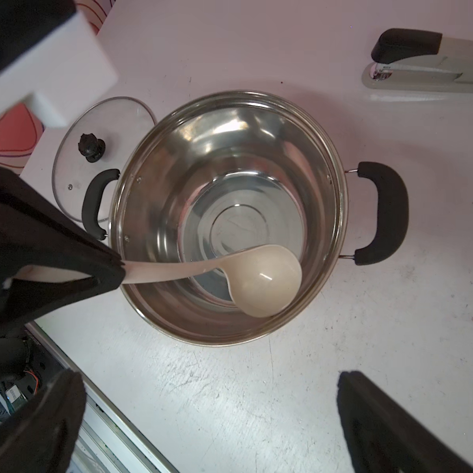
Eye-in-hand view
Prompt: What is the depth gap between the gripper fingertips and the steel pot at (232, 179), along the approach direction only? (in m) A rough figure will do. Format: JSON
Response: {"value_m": 0.34}

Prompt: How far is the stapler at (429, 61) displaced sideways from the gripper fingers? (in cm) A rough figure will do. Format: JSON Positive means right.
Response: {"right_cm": 25}

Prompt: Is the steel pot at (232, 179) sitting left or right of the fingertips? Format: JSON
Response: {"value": "right"}

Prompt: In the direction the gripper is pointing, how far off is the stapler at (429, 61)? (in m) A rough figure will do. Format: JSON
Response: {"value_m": 0.31}

